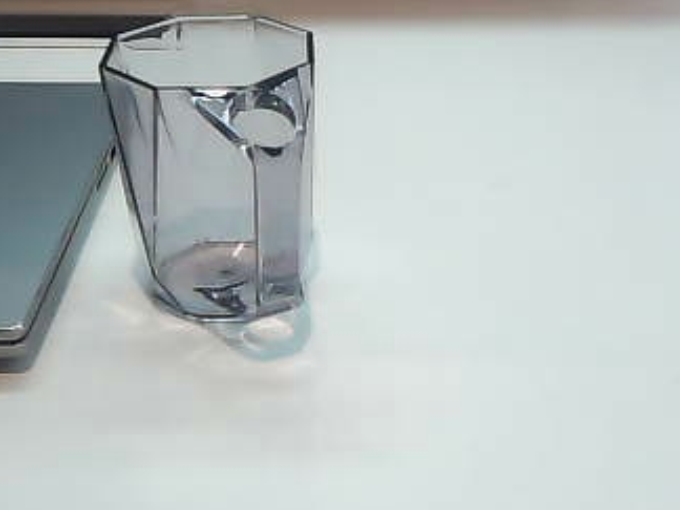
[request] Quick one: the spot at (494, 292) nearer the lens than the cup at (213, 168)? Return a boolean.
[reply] false
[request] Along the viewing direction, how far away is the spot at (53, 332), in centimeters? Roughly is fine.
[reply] 37 centimeters
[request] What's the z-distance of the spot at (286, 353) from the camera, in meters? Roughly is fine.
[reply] 0.36 meters
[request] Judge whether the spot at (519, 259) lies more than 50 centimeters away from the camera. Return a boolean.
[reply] false
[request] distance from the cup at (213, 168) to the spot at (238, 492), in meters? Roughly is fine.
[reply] 0.11 meters
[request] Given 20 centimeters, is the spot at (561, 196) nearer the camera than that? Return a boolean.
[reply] false
